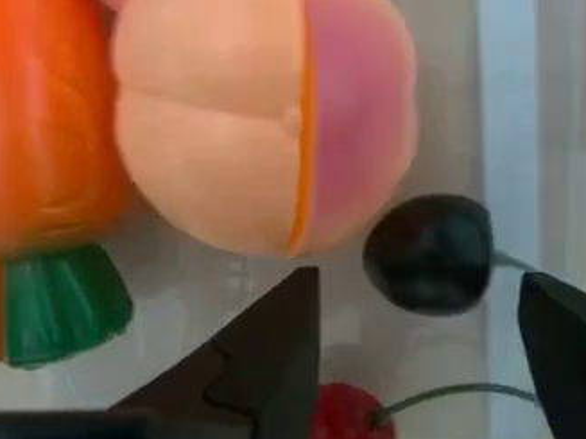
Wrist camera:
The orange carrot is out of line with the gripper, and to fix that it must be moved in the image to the right.
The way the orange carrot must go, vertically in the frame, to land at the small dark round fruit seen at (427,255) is down.
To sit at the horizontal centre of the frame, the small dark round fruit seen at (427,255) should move left.
